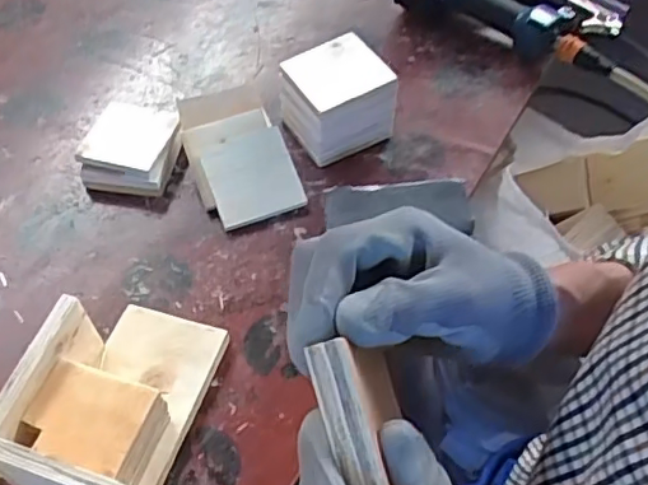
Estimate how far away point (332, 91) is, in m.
0.71
